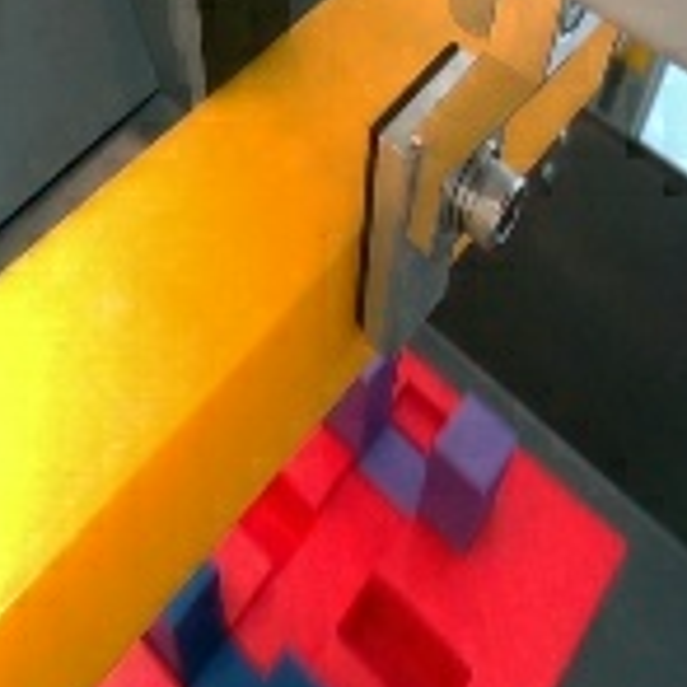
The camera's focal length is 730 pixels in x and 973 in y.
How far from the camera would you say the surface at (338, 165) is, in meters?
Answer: 0.149 meters.
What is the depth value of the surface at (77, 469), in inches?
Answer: 4.3 inches.
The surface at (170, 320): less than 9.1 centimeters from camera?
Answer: No.
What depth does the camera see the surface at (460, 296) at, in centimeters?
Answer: 49.5 centimeters.
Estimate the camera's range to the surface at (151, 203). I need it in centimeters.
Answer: 13.8 centimeters.
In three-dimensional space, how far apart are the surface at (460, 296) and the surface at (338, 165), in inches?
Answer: 13.9 inches.
